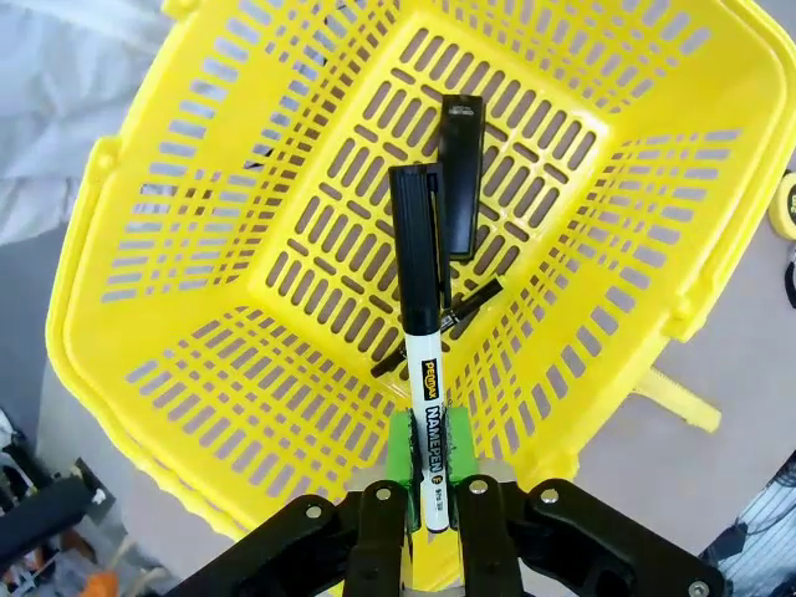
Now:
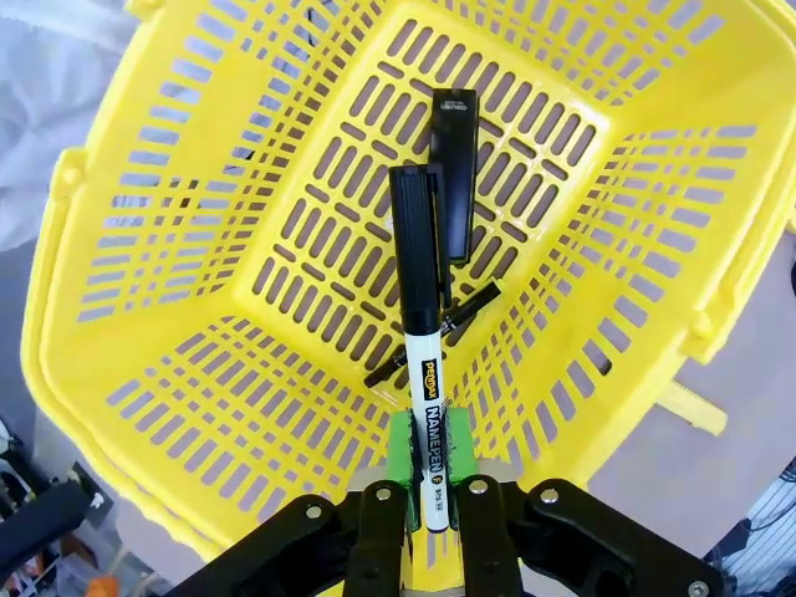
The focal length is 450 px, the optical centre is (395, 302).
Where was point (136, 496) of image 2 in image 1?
[152, 469]
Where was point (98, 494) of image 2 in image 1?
[100, 490]
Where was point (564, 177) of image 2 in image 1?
[564, 180]
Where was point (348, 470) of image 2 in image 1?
[355, 452]
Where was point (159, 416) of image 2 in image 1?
[177, 394]
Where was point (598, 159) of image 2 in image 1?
[597, 164]
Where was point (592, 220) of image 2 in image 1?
[589, 220]
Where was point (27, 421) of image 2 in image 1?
[31, 417]
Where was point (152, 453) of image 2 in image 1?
[169, 428]
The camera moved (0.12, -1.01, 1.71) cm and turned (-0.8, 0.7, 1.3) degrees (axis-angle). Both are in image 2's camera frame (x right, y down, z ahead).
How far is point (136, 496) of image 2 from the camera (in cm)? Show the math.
Match in image 1: (152, 469)
Lens distortion: too large to triangulate
Depth ≈ 19.1 cm
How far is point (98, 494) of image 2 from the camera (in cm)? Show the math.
Match in image 1: (100, 490)
Lens distortion: too large to triangulate
Depth ≈ 172.5 cm
